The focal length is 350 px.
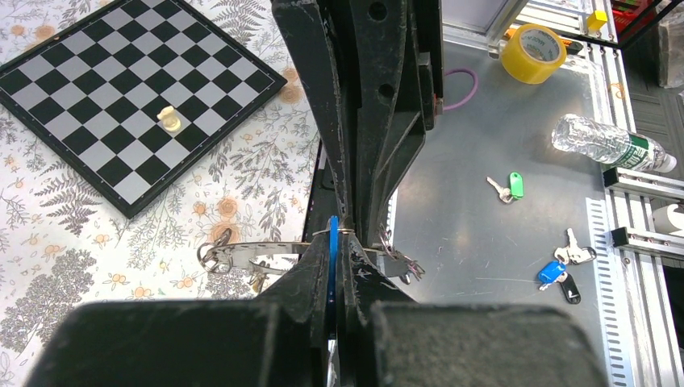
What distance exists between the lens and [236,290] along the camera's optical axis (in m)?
0.469

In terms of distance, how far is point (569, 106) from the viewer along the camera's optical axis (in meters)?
0.668

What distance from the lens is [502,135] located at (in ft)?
2.032

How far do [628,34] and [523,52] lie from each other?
1.286 metres

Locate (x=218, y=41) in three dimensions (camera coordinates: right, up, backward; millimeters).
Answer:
(-212, 263, -581)

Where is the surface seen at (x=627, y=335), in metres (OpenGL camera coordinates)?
(0.433, -0.212, -0.524)

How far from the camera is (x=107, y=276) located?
45.3cm

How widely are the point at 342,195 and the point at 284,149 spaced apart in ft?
1.300

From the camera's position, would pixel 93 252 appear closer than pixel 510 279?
Yes

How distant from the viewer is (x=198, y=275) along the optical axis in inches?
18.46

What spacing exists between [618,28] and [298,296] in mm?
2142

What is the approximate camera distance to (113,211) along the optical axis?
1.581ft

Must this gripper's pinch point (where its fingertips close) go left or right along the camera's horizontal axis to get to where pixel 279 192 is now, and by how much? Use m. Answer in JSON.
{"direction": "left", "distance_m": 0.095}

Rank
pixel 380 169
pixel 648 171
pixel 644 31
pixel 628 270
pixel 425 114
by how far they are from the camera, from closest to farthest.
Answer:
pixel 380 169
pixel 425 114
pixel 628 270
pixel 648 171
pixel 644 31

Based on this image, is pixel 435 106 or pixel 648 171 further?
pixel 648 171

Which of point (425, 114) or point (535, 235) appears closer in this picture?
point (425, 114)

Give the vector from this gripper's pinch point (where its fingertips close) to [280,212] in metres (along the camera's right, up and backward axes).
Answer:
(-0.092, -0.004, -0.366)

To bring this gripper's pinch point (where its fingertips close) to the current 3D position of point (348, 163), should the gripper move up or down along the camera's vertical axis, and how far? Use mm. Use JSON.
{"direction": "up", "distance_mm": 35}

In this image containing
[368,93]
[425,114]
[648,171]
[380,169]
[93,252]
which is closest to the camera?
[368,93]

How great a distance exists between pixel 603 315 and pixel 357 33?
610 millimetres

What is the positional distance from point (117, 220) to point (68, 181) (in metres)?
0.094

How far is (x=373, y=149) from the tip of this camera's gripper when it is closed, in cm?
4.6

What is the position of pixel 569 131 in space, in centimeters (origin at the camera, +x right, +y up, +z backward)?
(38.2, 11.2, -58.0)

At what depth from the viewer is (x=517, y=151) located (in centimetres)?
61.1

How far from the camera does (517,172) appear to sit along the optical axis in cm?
59.1

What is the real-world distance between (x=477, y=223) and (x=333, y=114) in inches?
17.82

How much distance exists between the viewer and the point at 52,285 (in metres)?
0.440
